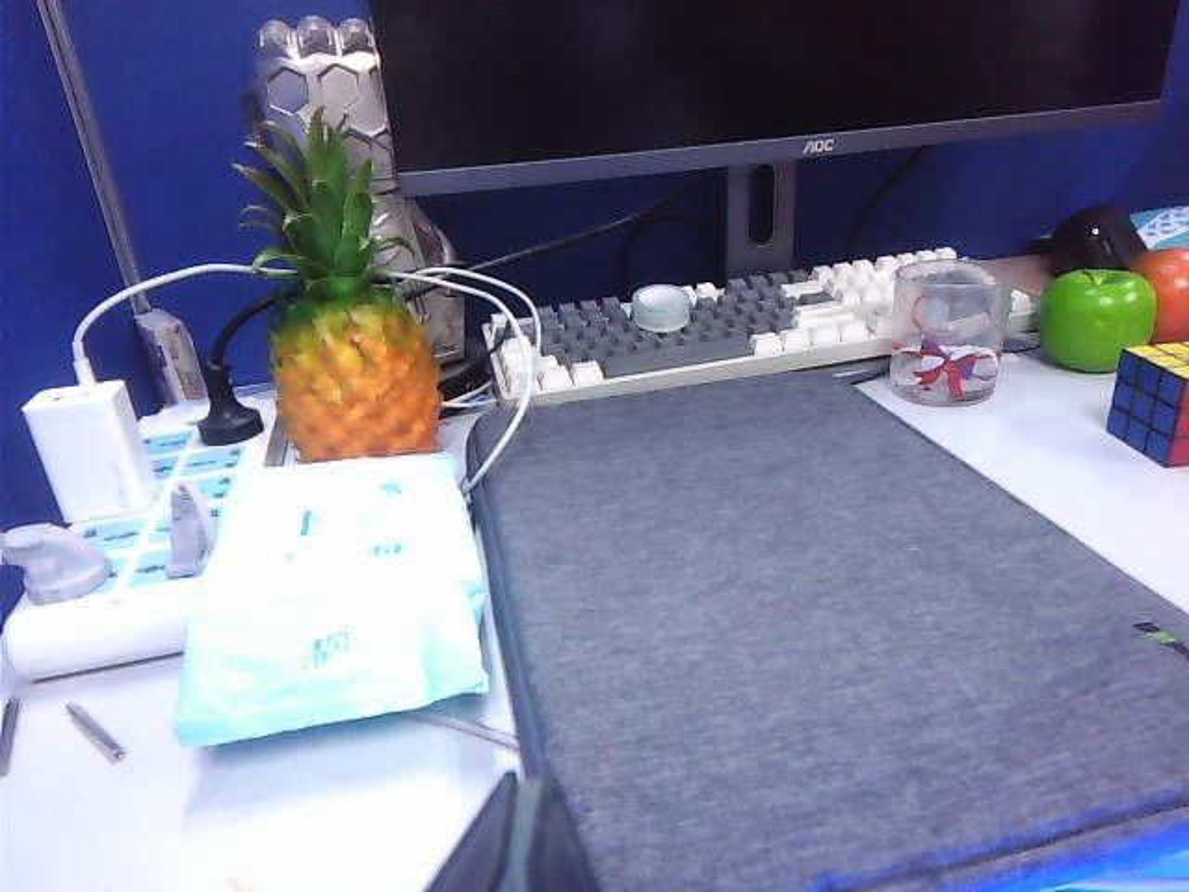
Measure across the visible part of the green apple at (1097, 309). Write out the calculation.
Physical span ≈ 7.6 cm
Edges: (1097, 270), (1097, 370)
Span in pixels = 370 - 270 = 100 px
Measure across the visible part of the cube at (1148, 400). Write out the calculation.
Physical span ≈ 6.8 cm
Edges: (1148, 346), (1148, 456)
Span in pixels = 456 - 346 = 110 px
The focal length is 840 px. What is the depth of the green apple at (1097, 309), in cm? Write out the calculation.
Depth = focal length × physical span / span in pixels = 840 × 7.6 / 100 = 63.8 cm
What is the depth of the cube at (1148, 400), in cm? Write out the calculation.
Depth = focal length × physical span / span in pixels = 840 × 6.8 / 110 = 51.9 cm
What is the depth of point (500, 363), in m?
0.640
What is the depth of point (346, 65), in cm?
57.7
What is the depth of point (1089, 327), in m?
0.631
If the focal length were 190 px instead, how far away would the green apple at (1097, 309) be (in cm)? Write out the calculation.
Depth = focal length × physical span / span in pixels = 190 × 7.6 / 100 = 14.4 cm
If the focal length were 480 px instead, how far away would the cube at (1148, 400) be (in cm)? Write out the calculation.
Depth = focal length × physical span / span in pixels = 480 × 6.8 / 110 = 29.7 cm
